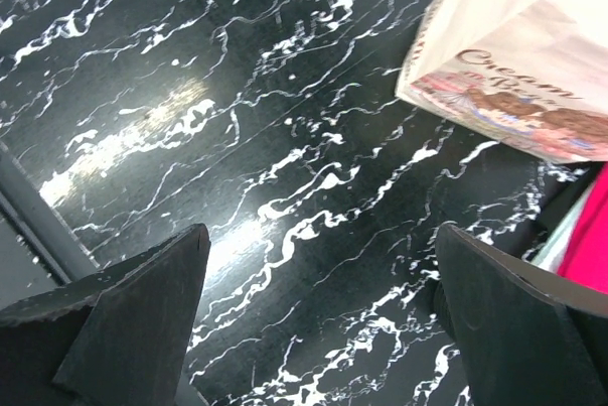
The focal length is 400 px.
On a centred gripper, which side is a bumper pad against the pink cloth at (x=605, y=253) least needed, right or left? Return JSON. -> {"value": "left"}
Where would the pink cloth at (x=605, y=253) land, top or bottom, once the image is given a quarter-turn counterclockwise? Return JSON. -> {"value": "top"}
